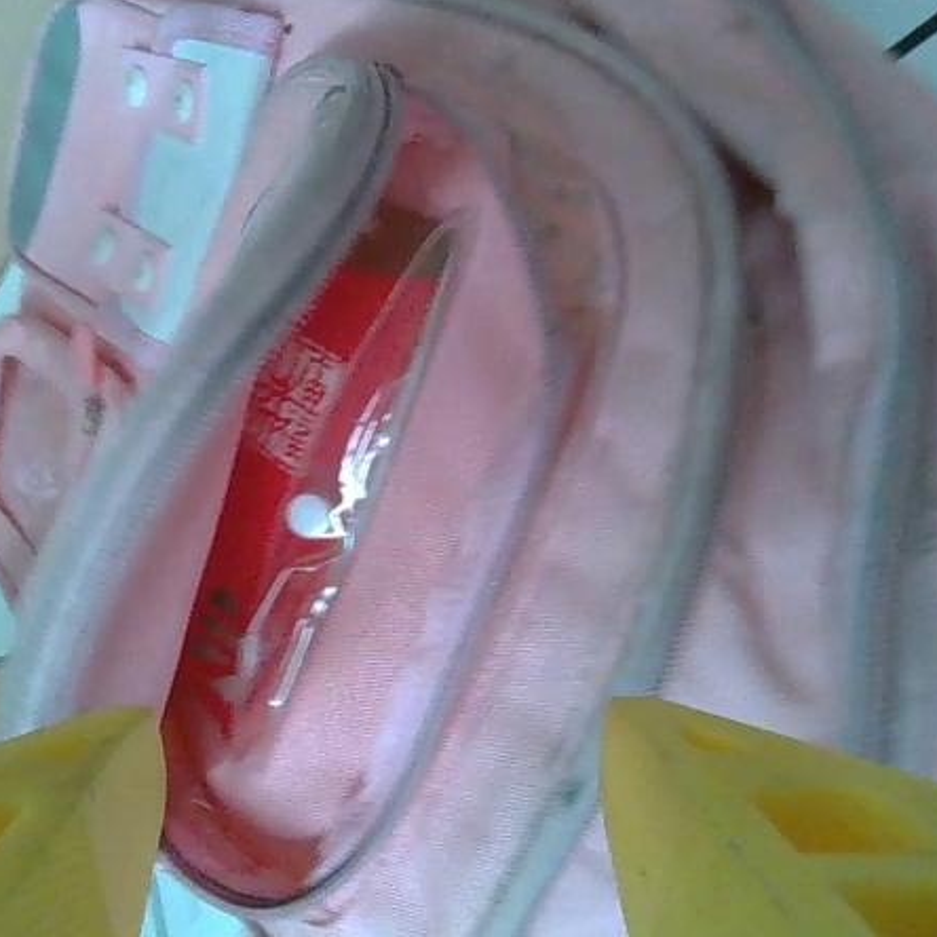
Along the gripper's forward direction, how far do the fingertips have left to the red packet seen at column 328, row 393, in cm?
The fingertips would draw level with the red packet seen at column 328, row 393 after a forward move of 12.9 cm.
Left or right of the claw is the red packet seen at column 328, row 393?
The side of the gripper that the red packet seen at column 328, row 393 is on is the left.
